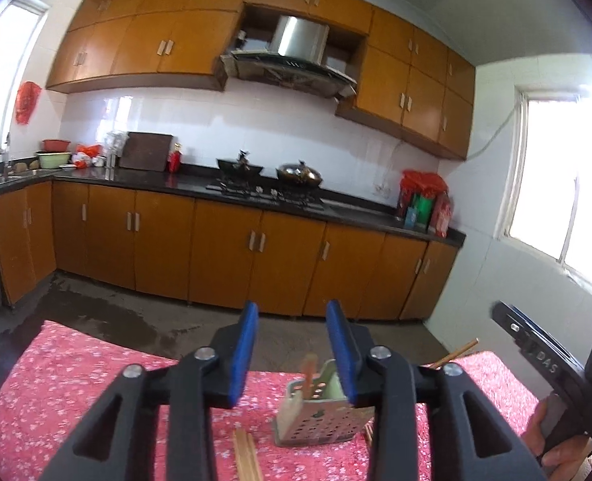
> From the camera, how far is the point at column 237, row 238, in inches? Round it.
54in
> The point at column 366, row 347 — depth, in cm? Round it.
9cm
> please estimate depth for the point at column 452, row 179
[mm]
1855mm
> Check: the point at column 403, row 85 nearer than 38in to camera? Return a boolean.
False
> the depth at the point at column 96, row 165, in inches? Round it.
57in
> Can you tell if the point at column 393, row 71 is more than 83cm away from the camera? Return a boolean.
True
